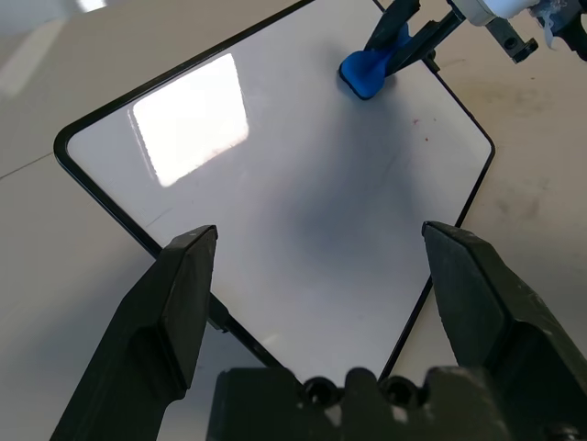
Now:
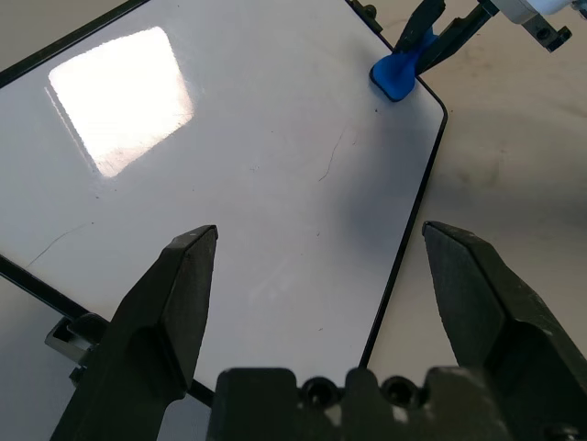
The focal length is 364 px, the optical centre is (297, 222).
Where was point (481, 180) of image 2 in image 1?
[522, 214]
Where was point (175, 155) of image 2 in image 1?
[244, 160]
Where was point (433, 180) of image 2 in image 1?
[473, 209]
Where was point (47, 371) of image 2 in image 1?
hidden
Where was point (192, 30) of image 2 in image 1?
[268, 56]
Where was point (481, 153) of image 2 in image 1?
[524, 189]
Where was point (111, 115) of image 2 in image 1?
[196, 121]
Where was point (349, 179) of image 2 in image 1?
[393, 199]
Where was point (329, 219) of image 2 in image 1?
[371, 232]
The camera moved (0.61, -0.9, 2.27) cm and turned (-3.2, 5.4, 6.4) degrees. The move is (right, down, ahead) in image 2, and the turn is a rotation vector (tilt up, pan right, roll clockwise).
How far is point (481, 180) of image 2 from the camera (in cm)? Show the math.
In image 1: (522, 214)
Lens distortion: small
Without the rotation = (522, 214) rotated by (3.2, -5.4, -6.4) degrees = (475, 173)
Disparity in y = 173 − 180 = -7 px, too small to triangulate
Depth by eye ≈ 26.7 cm
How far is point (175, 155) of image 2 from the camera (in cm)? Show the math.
In image 1: (244, 160)
Lens distortion: small
Without the rotation = (244, 160) rotated by (3.2, -5.4, -6.4) degrees = (200, 146)
Disparity in x = 200 − 175 = 25 px
Pixels from centre = 200 − 297 = -97 px
Depth = (focal length × move right − pixels from centre × move ahead) / disparity = (364 × 0.61 − (-97) × 2.27) / 25 = (222.04 − (-220.19)) / 25 = 442.23 / 25 = 17.7 cm
